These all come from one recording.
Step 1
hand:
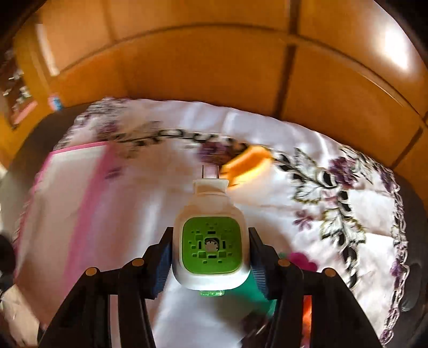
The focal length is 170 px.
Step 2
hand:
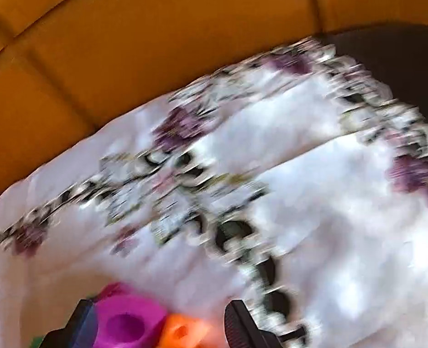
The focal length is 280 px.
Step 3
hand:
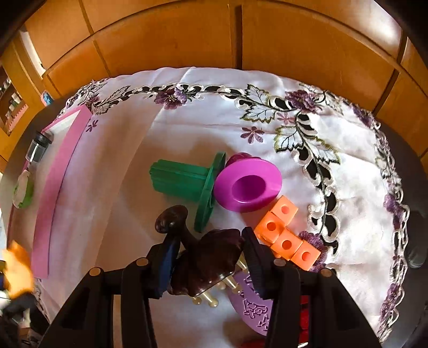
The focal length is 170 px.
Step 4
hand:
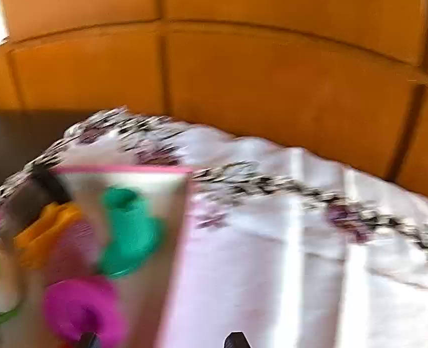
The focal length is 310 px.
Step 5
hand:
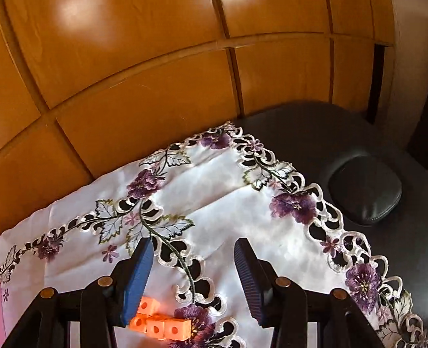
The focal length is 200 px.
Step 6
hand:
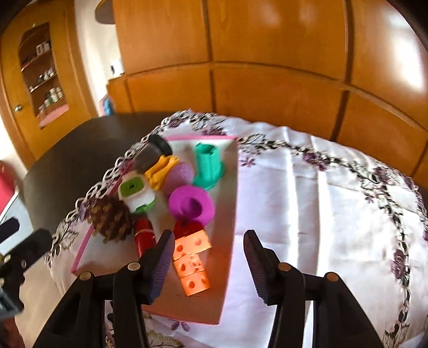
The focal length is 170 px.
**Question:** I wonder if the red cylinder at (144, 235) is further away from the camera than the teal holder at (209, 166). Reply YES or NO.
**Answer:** NO

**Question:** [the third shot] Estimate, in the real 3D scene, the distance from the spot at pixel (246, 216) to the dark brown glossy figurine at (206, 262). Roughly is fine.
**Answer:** 3 inches

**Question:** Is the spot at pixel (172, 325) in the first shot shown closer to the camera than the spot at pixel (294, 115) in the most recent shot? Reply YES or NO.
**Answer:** YES

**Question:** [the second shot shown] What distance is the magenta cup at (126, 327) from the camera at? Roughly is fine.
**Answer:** 6 inches

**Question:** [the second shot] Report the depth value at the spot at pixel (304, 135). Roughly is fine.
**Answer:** 9 inches

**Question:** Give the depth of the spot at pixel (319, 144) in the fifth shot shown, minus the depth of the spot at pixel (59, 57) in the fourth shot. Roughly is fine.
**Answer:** -8 inches

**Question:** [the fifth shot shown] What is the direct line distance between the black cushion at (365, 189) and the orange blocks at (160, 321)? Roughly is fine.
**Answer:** 12 inches

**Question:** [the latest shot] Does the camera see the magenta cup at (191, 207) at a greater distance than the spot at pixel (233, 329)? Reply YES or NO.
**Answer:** YES

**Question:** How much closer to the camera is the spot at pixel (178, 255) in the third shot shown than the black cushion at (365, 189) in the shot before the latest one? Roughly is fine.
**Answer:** 6 inches

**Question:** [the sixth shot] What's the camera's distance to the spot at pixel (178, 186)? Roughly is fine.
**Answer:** 9 inches

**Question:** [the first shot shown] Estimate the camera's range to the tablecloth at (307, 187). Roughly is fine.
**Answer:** 8 inches

